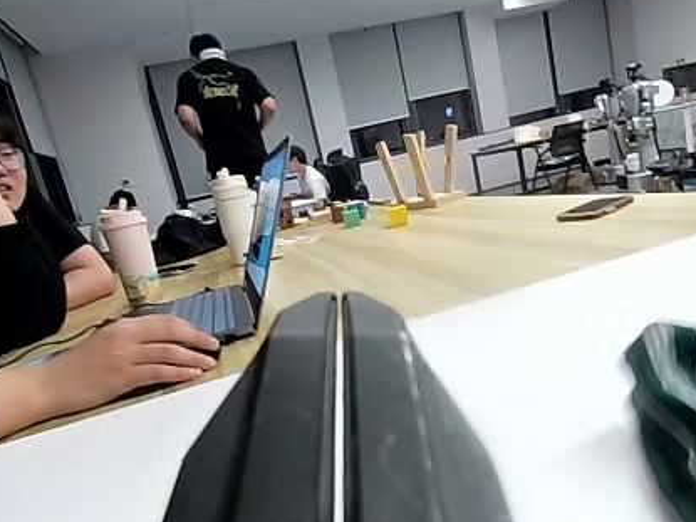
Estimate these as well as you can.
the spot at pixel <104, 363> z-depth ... 43 cm
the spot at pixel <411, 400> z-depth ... 7 cm
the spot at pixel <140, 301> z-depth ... 85 cm
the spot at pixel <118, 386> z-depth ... 43 cm
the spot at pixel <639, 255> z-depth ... 50 cm
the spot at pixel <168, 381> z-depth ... 44 cm
